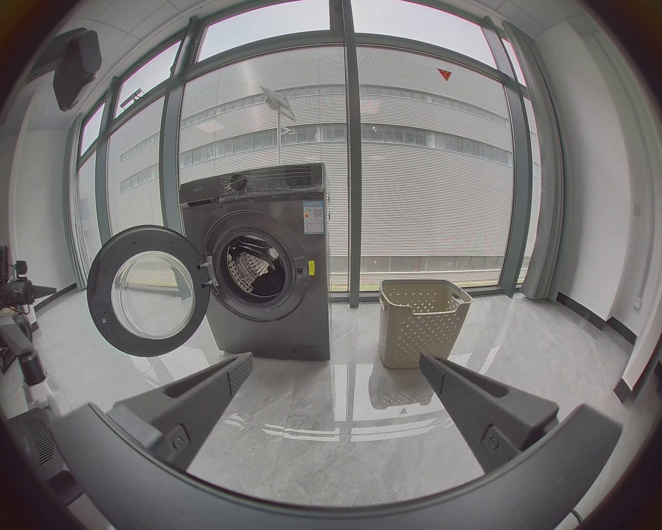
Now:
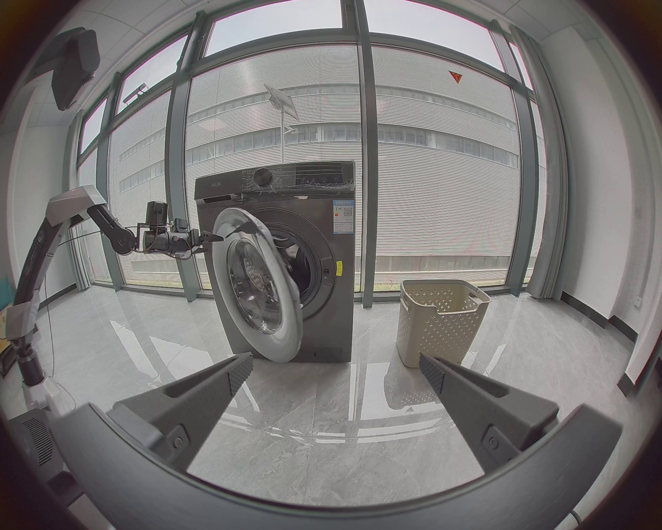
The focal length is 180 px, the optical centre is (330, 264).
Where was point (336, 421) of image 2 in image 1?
[309, 418]
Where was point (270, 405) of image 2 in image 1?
[248, 399]
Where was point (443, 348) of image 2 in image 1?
[422, 349]
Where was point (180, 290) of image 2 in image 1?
[175, 289]
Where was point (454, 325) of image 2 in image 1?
[433, 326]
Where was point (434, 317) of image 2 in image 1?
[410, 317]
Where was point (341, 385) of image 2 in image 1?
[318, 382]
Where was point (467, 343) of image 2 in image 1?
[448, 344]
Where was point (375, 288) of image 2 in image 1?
[363, 288]
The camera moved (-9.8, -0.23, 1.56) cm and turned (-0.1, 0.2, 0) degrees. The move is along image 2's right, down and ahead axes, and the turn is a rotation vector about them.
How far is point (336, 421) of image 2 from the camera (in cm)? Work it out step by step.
Match in image 1: (309, 418)
Lens distortion: too large to triangulate
Depth ≈ 50.5 cm
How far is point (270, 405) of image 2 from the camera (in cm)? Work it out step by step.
Match in image 1: (248, 399)
Lens distortion: too large to triangulate
Depth ≈ 55.7 cm
